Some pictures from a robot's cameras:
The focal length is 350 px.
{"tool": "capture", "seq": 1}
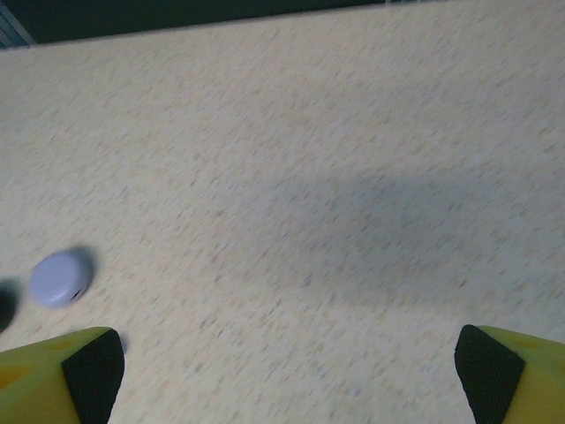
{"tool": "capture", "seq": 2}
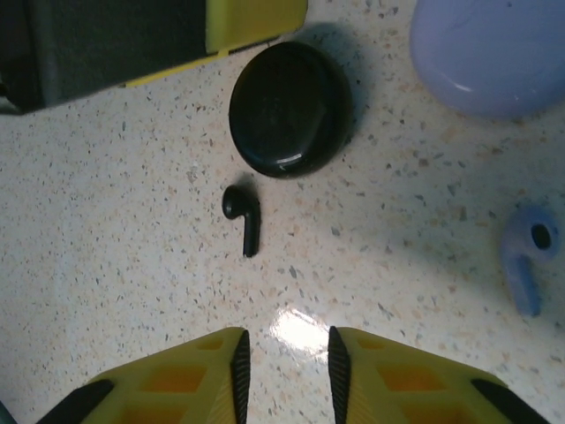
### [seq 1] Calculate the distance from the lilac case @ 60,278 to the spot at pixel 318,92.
roughly 299 mm

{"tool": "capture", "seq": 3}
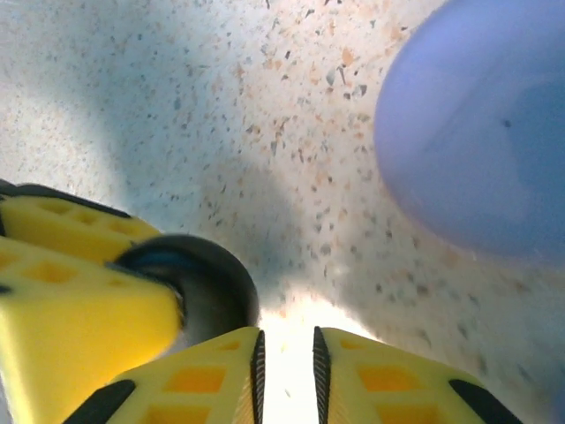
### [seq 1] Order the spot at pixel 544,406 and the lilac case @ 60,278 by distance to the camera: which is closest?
the spot at pixel 544,406

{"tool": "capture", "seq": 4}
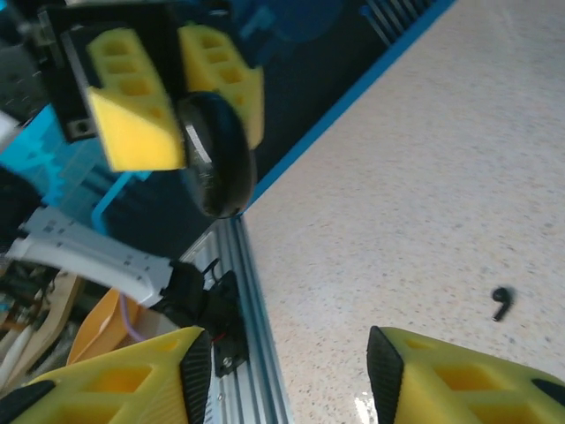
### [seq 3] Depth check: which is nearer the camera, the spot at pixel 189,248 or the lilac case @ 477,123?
the lilac case @ 477,123

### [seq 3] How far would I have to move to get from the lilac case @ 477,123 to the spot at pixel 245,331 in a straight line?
roughly 66 mm

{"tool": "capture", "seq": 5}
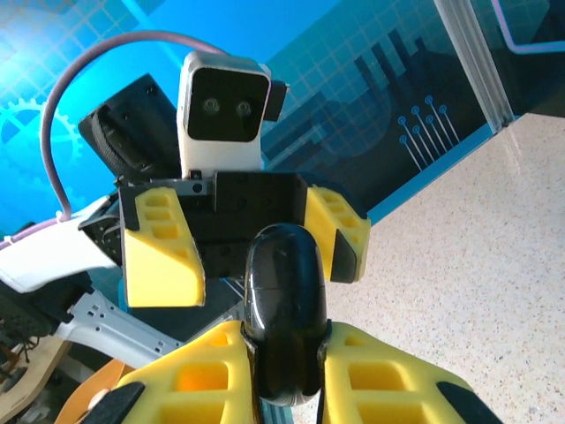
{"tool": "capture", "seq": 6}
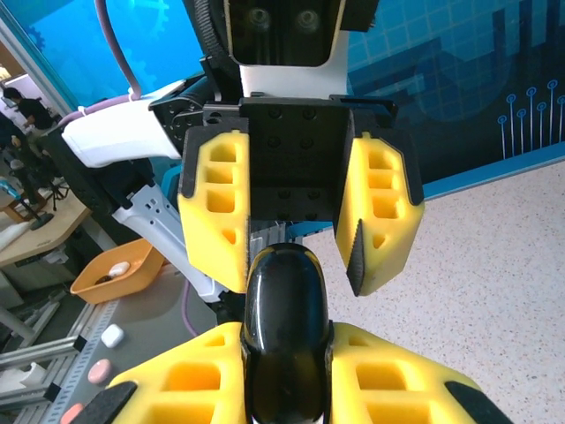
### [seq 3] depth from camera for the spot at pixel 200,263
roughly 94 mm

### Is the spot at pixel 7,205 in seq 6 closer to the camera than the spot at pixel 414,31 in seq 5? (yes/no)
no

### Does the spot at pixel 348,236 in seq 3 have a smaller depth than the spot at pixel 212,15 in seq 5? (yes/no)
yes

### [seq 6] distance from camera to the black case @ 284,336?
roughly 73 mm

